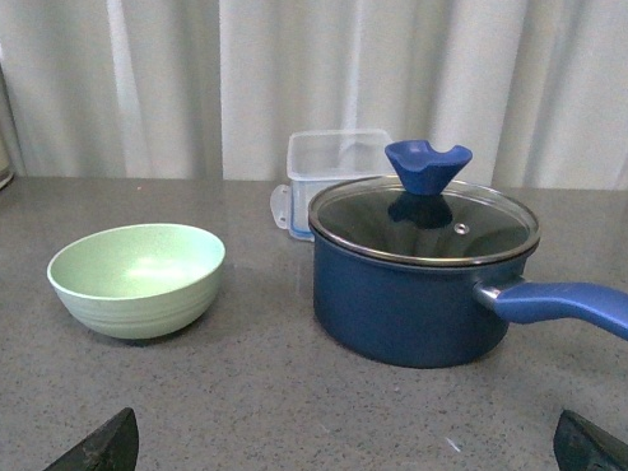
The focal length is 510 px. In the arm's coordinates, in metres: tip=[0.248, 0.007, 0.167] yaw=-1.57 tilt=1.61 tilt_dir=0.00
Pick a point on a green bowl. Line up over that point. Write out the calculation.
Green bowl: pixel (135, 276)
Spot straight below the gripper: below the picture
Offset right in the picture ≈ -0.152 m
Offset up in the picture ≈ 0.329 m
Picture right, in the arm's axes = (cos(yaw), sin(yaw)) = (cos(-1.57), sin(-1.57)) = (0.001, -1.000)
Picture up, in the arm's axes = (-sin(yaw), cos(yaw)) = (1.000, 0.001)
Move = offset right × picture right + offset up × picture up = -0.152 × (0.001, -1.000) + 0.329 × (1.000, 0.001) = (0.329, 0.152) m
Target = tip + move = (0.248, 0.007) + (0.329, 0.152) = (0.577, 0.159) m
Distance to move = √(0.329² + 0.152²) = 0.362 m
Lined up already (within 0.02 m)? 0.362 ≥ 0.02, so no
